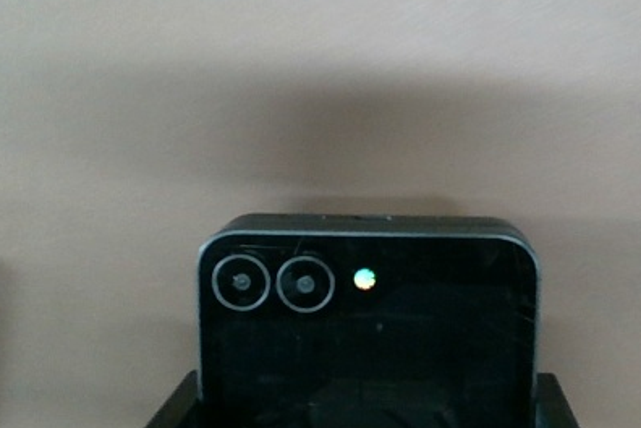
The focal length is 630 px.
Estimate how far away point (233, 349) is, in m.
0.131
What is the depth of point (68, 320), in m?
0.195
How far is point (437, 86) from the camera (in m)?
0.180
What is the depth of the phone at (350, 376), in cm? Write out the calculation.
Actual size ≈ 7.1 cm
Edges: (199, 376), (534, 376)
Size in pixels = 534 − 199 = 335 px
Depth = focal length × actual size / size in pixels = 630 × 7.1 / 335 = 13.4 cm
